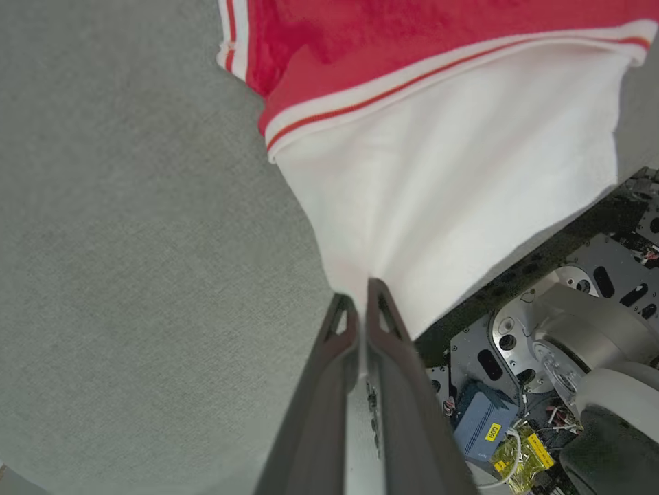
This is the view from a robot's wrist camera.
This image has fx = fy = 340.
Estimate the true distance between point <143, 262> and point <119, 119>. 9.0 centimeters
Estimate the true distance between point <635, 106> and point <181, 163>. 30.1 centimeters
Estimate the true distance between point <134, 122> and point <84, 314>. 13.5 centimeters
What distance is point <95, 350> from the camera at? 24.5 centimeters
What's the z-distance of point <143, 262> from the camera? 23.0 centimeters
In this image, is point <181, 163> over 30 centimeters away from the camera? no
